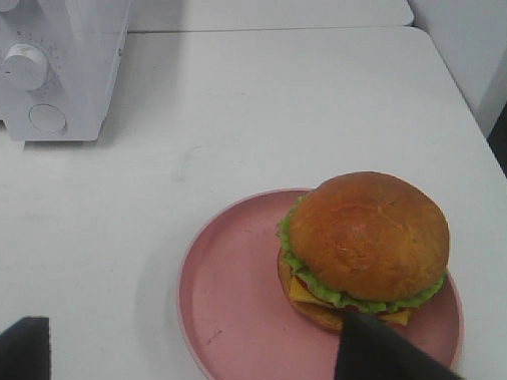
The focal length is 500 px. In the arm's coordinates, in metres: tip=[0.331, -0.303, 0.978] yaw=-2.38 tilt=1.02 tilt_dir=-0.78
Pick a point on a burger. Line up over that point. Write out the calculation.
Burger: pixel (366, 246)
Spot straight below the gripper: below the image
Gap right in the image ≈ 0.108 m
Gap up in the image ≈ 0.135 m
Image right, in the arm's axes = (cos(yaw), sin(yaw)) = (cos(-2.38), sin(-2.38)) = (-0.724, -0.690)
Image up, in the arm's axes = (-sin(yaw), cos(yaw)) = (0.690, -0.724)
Move = gap right · image right + gap up · image up = 0.108 · (-0.724, -0.690) + 0.135 · (0.690, -0.724) = (0.015, -0.172) m
New position = tip + move = (0.331, -0.303) + (0.015, -0.172) = (0.346, -0.475) m
Length of the move = √(0.015² + (-0.172)²) = 0.173 m
Lined up to begin with (within 0.02 m)? 0.173 ≥ 0.02, so no
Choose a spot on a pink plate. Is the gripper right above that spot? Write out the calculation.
Pink plate: pixel (243, 311)
Spot straight below the gripper: below the image
Gap right in the image ≈ 0.034 m
Gap up in the image ≈ 0.136 m
Image right, in the arm's axes = (cos(yaw), sin(yaw)) = (cos(-2.38), sin(-2.38)) = (-0.724, -0.690)
Image up, in the arm's axes = (-sin(yaw), cos(yaw)) = (0.690, -0.724)
Move = gap right · image right + gap up · image up = 0.034 · (-0.724, -0.690) + 0.136 · (0.690, -0.724) = (0.069, -0.122) m
New position = tip + move = (0.331, -0.303) + (0.069, -0.122) = (0.400, -0.425) m
Length of the move = √(0.069² + (-0.122)²) = 0.140 m
Lined up (within 0.02 m)? 0.140 ≥ 0.02, so no
